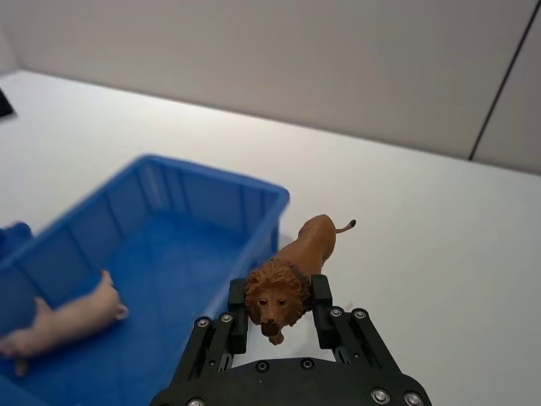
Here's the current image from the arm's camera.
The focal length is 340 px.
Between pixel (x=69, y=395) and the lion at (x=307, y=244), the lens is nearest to the lion at (x=307, y=244).
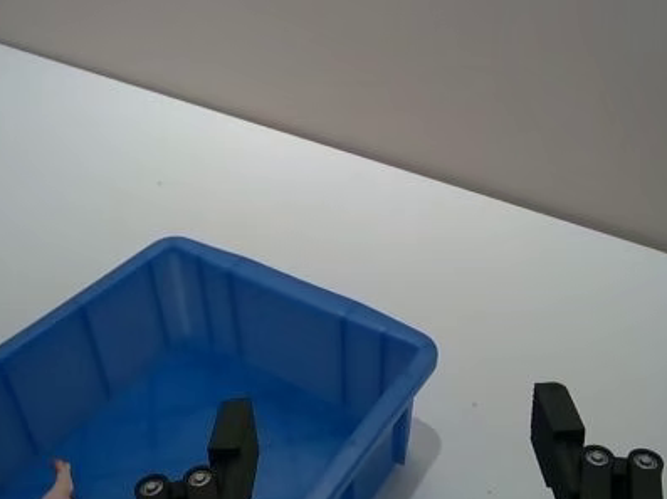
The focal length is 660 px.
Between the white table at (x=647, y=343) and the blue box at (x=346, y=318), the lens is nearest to the blue box.
